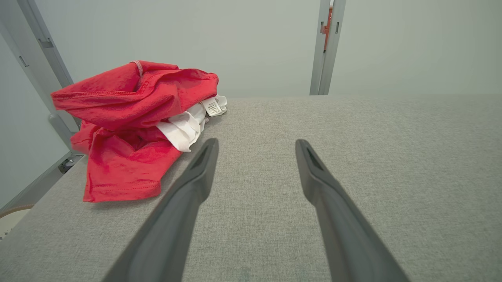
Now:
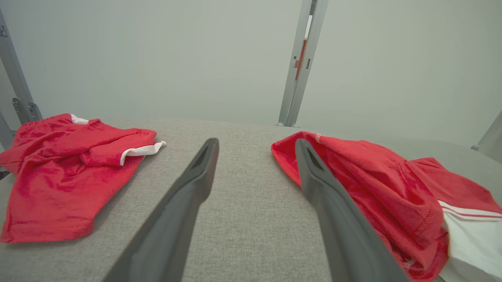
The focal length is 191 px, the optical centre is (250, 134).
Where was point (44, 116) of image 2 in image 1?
hidden
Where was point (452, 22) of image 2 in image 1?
out of view
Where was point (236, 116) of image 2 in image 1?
[265, 94]
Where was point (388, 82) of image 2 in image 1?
[430, 37]
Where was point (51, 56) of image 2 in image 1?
[91, 57]
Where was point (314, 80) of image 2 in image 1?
[345, 45]
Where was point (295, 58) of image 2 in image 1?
[323, 23]
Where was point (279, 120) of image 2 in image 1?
[310, 93]
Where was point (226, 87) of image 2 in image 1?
[253, 65]
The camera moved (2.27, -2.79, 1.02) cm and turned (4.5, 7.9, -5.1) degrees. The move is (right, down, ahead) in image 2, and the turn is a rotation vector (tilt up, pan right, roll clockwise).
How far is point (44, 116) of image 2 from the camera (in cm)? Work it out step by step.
Same point in image 1: hidden, so can't triangulate
Depth by eye ≈ 74.3 cm
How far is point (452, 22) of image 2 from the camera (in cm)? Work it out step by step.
Same point in image 1: out of view, so can't triangulate
Depth by eye ≈ 62.9 cm
